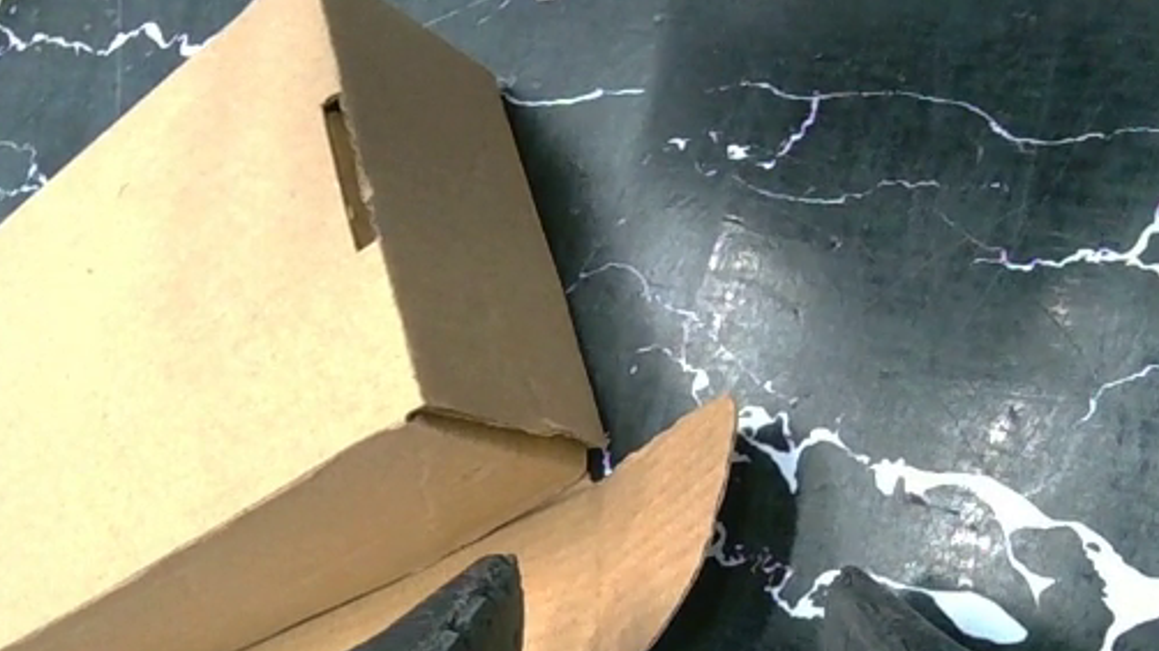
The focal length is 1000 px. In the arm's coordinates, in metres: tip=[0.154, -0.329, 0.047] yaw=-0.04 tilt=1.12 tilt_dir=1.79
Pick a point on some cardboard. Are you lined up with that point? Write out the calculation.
Cardboard: pixel (225, 395)
Spot straight below the gripper: (696, 585)
Gap right in the image ~ -0.075 m
Gap up in the image ~ 0.033 m
Image right, in the arm's axes = (cos(yaw), sin(yaw)) = (cos(-0.04), sin(-0.04)) = (0.999, -0.040)
Image up, in the arm's axes = (-sin(yaw), cos(yaw)) = (0.040, 0.999)
Move = gap right * image right + gap up * image up = -0.075 * (0.999, -0.040) + 0.033 * (0.040, 0.999) = (-0.074, 0.036) m
New position = tip + move = (0.154, -0.329) + (-0.074, 0.036) = (0.080, -0.293) m
Distance to move = sqrt((-0.074)**2 + 0.036**2) = 0.082 m
Lined up (within 0.02 m)? 0.082 >= 0.02, so no
